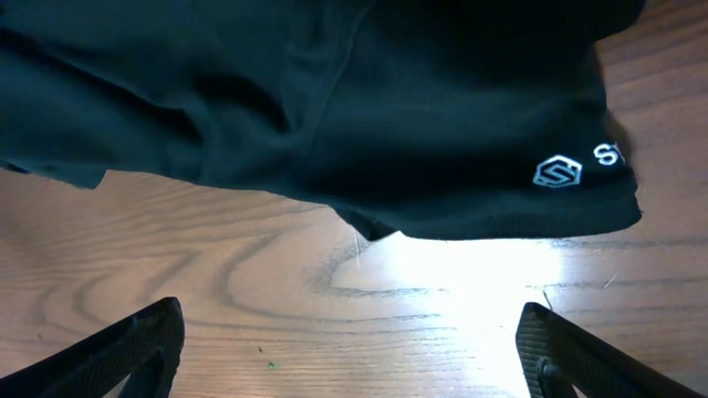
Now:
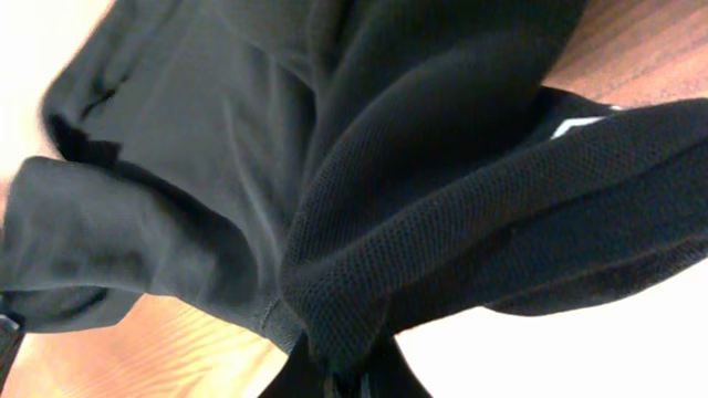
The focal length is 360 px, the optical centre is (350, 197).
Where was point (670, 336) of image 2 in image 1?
[513, 312]
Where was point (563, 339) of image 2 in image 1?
[441, 302]
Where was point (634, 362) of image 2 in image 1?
[484, 324]
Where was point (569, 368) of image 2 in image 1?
[439, 320]
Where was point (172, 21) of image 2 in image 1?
out of view
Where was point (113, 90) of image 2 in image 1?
out of view
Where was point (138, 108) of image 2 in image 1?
out of view
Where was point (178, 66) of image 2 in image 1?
out of view
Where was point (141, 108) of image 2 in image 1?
out of view
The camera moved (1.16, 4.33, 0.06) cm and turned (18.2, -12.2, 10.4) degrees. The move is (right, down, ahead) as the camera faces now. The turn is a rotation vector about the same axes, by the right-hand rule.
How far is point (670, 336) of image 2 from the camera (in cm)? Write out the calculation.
Match in image 1: (513, 312)
Lens distortion: small
With the camera's turn undone = (513, 312) rotated by (-18.2, 12.2, -10.4) degrees = (697, 436)
Parallax in y = 436 − 336 = 100 px
Pixels from centre = 436 − 197 = 239 px
Depth = (focal length × move down − pixels from centre × move ahead) ÷ parallax = (360 × 4.33 − 239 × 0.06) ÷ 100 = (1558.8 − 14.34) ÷ 100 = 1544.46 ÷ 100 = 15.4 cm
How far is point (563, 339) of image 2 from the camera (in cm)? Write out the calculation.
Match in image 1: (441, 302)
Lens distortion: small
With the camera's turn undone = (441, 302) rotated by (-18.2, 12.2, -10.4) degrees = (588, 430)
Parallax in y = 430 − 339 = 91 px
Pixels from centre = 430 − 197 = 233 px
Depth = (focal length × move down − pixels from centre × move ahead) ÷ parallax = (360 × 4.33 − 233 × 0.06) ÷ 91 = (1558.8 − 13.98) ÷ 91 = 1544.82 ÷ 91 = 17.0 cm
